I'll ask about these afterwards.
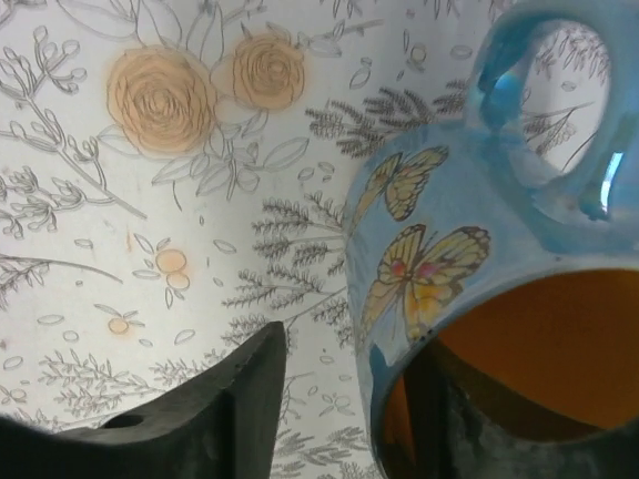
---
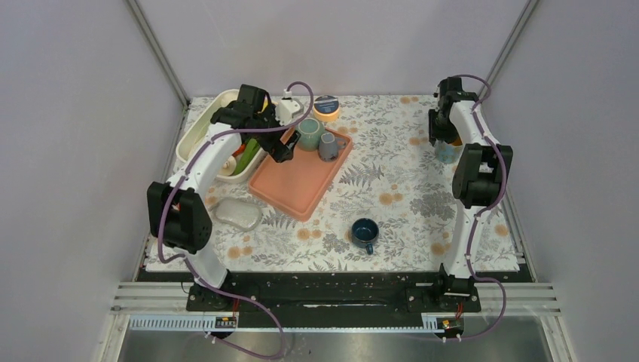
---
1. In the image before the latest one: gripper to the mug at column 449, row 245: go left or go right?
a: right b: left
a
